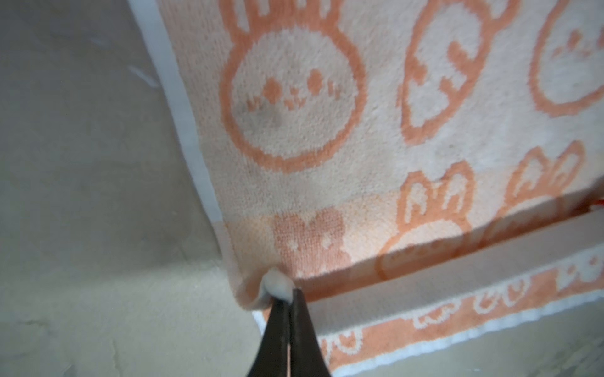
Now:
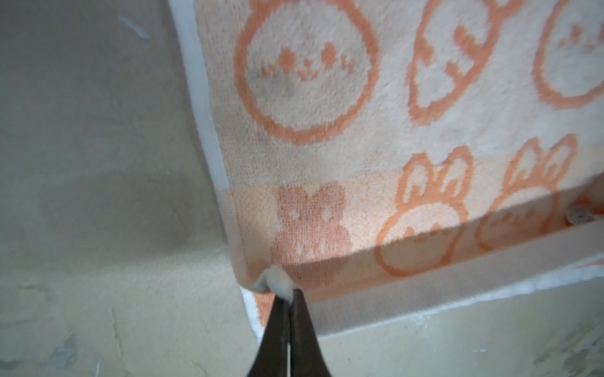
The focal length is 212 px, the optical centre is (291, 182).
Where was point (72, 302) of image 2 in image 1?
[73, 336]
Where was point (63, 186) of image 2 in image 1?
[67, 227]
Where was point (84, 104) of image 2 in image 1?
[91, 149]
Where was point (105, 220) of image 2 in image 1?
[109, 258]
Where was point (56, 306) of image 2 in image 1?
[56, 340]
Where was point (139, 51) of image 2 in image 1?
[148, 99]
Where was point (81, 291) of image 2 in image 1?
[82, 324]
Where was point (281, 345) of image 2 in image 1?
on the gripper
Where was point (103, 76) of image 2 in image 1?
[110, 122]
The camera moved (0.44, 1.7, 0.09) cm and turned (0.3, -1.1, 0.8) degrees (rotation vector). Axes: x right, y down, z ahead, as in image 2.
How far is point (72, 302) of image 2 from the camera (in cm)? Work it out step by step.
Same point in image 1: (73, 336)
Lens distortion: small, but non-square pixels can throw off triangulation
Estimated depth ≈ 10.5 cm
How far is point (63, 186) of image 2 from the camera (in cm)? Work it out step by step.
Same point in image 1: (67, 227)
Lens distortion: small
Without the rotation = (67, 227) rotated by (-0.3, 1.1, -0.8) degrees = (76, 230)
Disparity in y = 230 − 186 = 44 px
Pixels from centre = 230 − 182 = 48 px
Depth = (focal length × move down − pixels from centre × move ahead) / disparity = (212 × 1.7 − 48 × 0.09) / 44 = (360.4 − 4.32) / 44 = 356.08 / 44 = 8.1 cm
